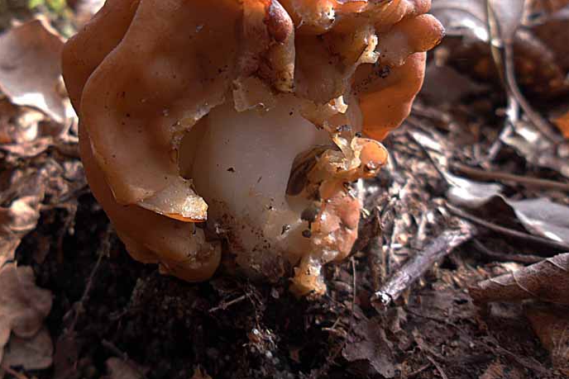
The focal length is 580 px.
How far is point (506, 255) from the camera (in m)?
0.243
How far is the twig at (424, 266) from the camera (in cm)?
23.3
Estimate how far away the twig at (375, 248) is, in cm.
24.0
